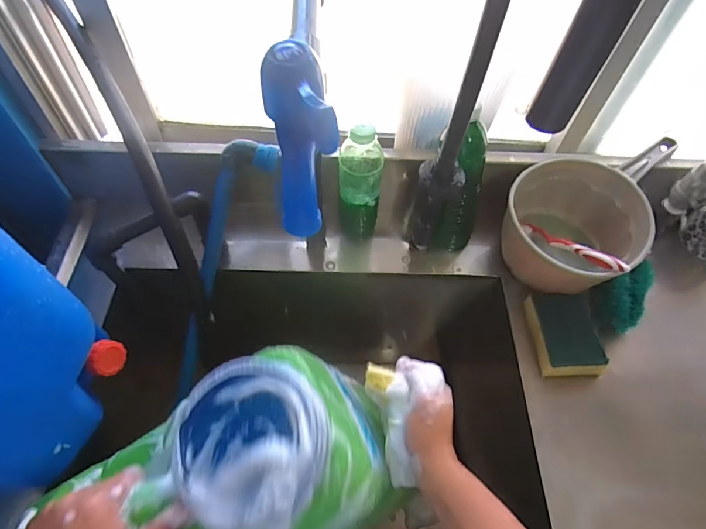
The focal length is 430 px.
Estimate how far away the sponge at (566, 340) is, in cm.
53.3
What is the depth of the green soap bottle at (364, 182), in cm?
57.3
